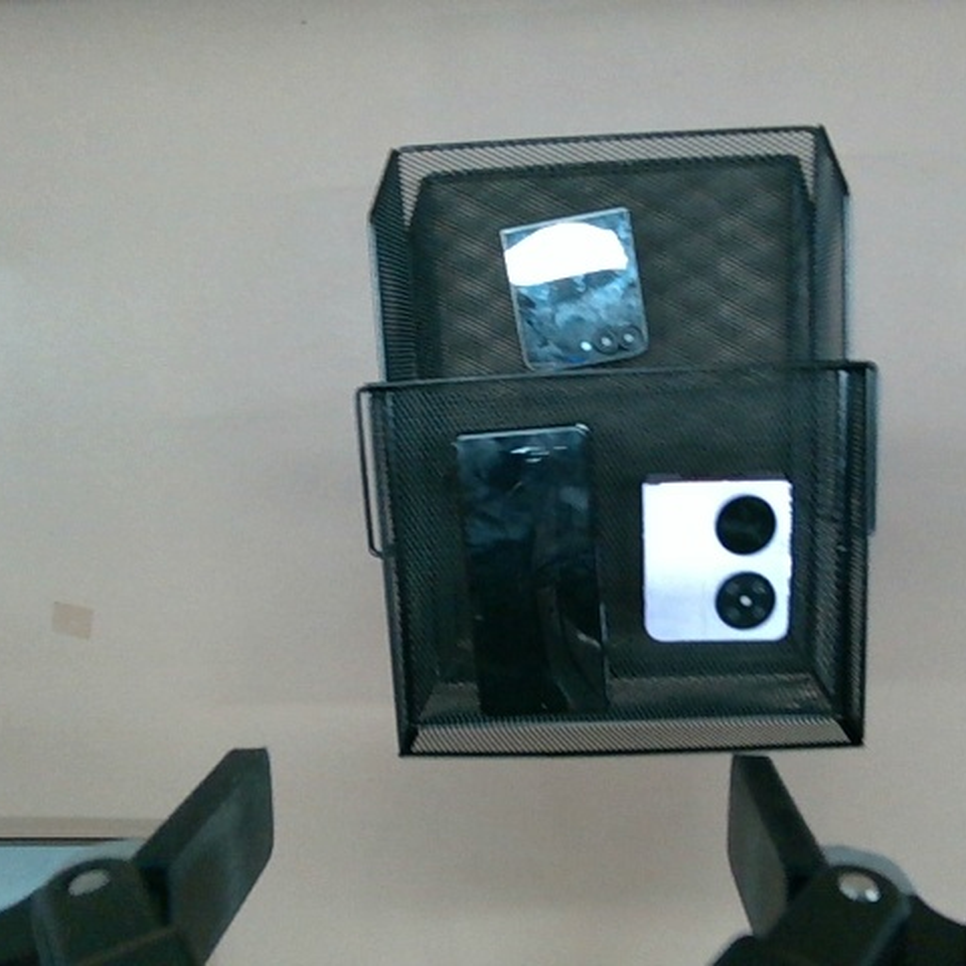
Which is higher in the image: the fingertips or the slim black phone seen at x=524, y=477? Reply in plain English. The slim black phone seen at x=524, y=477 is higher in the image.
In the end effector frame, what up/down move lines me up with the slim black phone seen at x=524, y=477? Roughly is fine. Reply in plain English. I'd say 4 cm up.
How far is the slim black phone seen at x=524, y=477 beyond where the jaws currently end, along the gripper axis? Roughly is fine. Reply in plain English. 25 cm forward.
